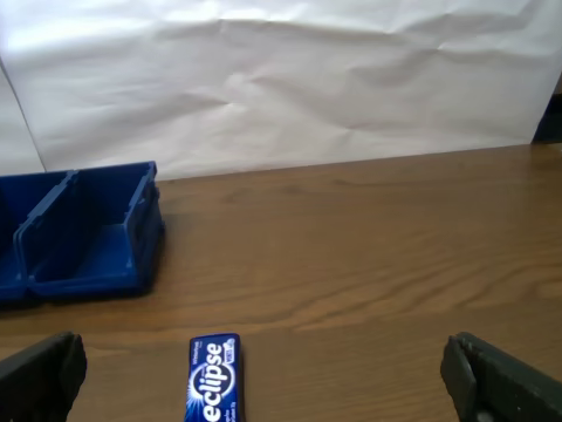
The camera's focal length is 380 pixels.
Q1. Which is closer: the point at (413, 142), the point at (279, 35)?
A1. point at (279, 35)

Q2. Camera-to-point at (466, 233) range? [cm] Leave out the unit.
A2. 44.8

Q3. Is the point at (75, 317) more in the foreground than the point at (537, 225)?
A3. Yes

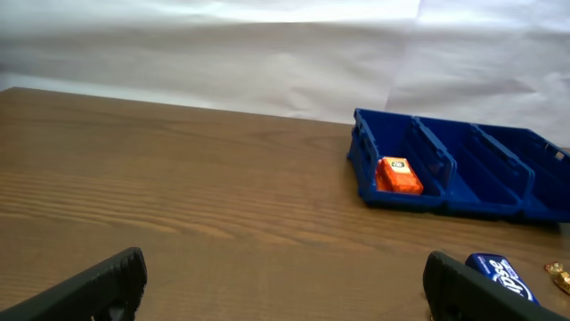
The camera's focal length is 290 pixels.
Q4. Which is closer: the point at (153, 27), the point at (88, 247)?
A4. point at (88, 247)

Q5. Camera-to-point at (241, 126) range? [cm] Leave out the unit.
A5. 55.6

Q6. Is the point at (391, 72) more in the foreground than the point at (211, 262)?
A6. No

